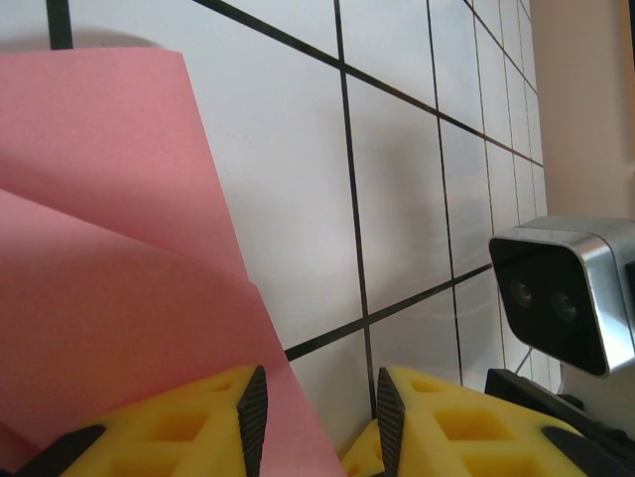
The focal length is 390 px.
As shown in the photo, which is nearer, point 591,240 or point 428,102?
point 591,240

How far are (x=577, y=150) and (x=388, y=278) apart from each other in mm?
549

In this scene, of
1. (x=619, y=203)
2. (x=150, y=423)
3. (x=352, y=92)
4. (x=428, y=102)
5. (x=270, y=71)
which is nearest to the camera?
(x=150, y=423)

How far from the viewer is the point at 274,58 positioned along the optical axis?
122 mm

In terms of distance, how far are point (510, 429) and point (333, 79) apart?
12.7 centimetres

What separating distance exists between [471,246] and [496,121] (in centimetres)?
14.5

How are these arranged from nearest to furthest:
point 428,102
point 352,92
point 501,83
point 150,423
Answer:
1. point 150,423
2. point 352,92
3. point 428,102
4. point 501,83

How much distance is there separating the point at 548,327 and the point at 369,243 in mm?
69

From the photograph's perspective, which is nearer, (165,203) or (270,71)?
(165,203)

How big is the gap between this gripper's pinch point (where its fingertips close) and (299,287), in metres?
0.04

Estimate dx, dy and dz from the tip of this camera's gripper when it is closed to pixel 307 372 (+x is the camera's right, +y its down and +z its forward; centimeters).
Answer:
(-0.4, 0.8, 3.1)

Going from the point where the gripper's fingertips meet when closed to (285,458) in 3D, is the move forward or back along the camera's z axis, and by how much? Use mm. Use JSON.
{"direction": "forward", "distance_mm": 18}

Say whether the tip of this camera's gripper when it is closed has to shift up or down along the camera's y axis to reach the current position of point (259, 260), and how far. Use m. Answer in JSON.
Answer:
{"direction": "up", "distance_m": 0.028}

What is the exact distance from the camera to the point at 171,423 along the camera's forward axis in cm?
7.1

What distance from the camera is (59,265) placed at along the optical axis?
69 mm

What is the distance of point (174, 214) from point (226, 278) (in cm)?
2.0

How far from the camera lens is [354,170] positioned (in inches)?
6.09

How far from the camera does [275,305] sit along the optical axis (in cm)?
11.6

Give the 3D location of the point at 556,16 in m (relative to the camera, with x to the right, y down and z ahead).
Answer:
(0.355, -0.331, 0.574)

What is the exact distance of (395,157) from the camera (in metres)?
0.18

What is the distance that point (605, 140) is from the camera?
21.68 inches

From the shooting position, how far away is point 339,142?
0.15 metres

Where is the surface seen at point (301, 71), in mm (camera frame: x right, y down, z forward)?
(-5, -58, 133)

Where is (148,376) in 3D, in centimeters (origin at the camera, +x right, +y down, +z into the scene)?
(-3.4, 2.8, 8.0)

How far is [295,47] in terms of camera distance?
0.13 metres

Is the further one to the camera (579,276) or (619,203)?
(619,203)

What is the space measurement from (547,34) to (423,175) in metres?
0.54
